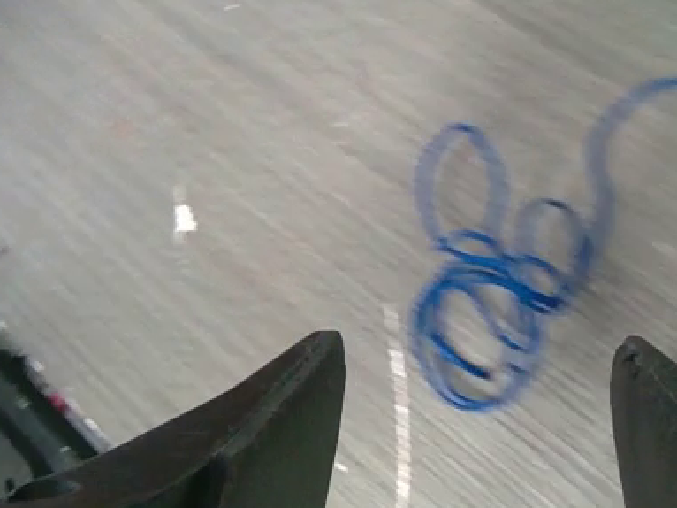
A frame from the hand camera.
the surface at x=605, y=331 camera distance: 22 centimeters.
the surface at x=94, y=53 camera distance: 34 centimeters.
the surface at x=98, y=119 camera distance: 34 centimeters.
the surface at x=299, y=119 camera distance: 28 centimeters.
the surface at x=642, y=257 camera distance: 21 centimeters.
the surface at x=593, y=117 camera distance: 22 centimeters.
